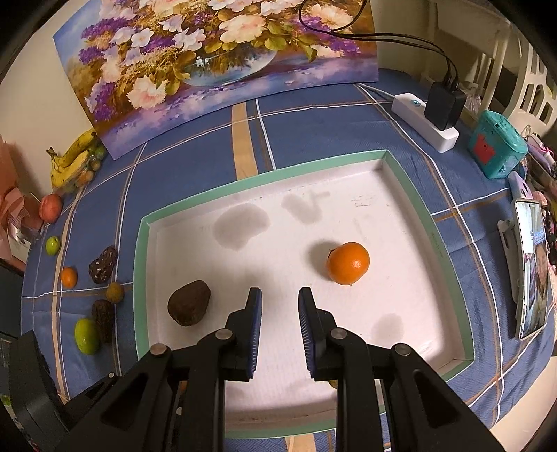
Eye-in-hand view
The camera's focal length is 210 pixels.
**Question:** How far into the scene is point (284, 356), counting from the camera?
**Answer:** Roughly 15.9 centimetres.

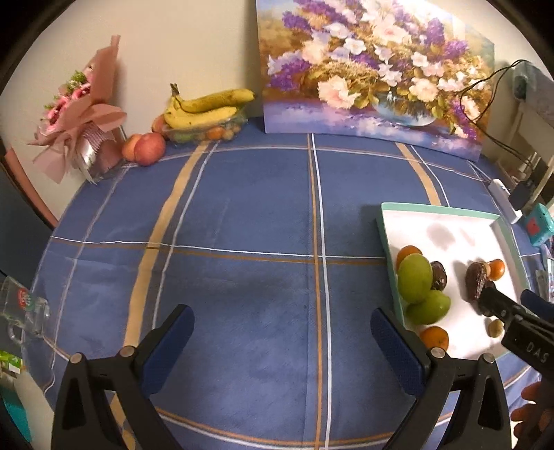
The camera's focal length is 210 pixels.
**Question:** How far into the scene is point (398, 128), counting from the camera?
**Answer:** Roughly 36.4 centimetres.

